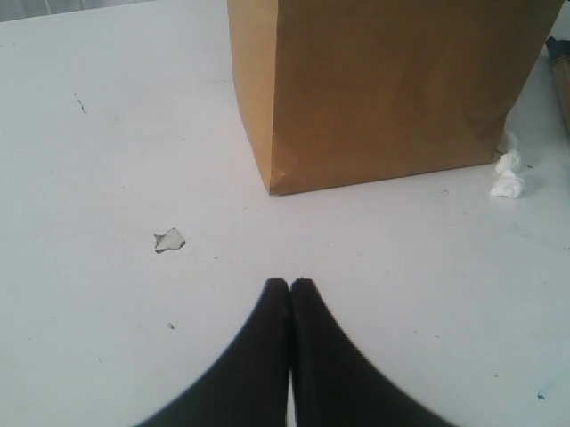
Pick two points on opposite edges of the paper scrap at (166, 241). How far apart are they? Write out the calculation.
True size ≈ 2.1 cm
Endpoints: (154, 246), (182, 236)
Apparent size = √((182 − 154)² + (246 − 236)²) = 30 px
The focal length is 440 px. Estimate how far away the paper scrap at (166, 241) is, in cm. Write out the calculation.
Depth = focal length × true size ÷ apparent size = 440 × 2.1 ÷ 30 = 30.8 cm
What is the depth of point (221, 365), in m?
0.08
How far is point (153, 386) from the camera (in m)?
0.23
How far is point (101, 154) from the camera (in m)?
0.39
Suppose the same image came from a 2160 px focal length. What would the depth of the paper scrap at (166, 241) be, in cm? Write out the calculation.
Depth = focal length × true size ÷ apparent size = 2160 × 2.1 ÷ 30 = 151.2 cm
